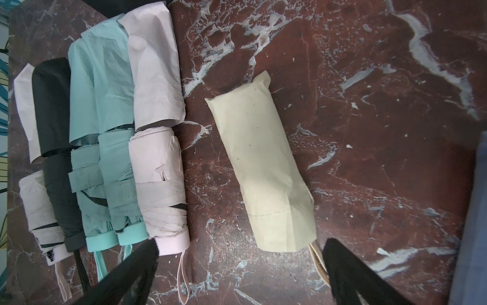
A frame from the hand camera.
Say whether the beige sleeve @ (263, 172) is left of the gripper. Reply YES or NO.
Answer:
NO
Is the beige sleeve @ (263, 172) beyond where the jaws end up after a 14 centimeters advance along their pointing direction? Reply YES or NO.
Answer:
NO
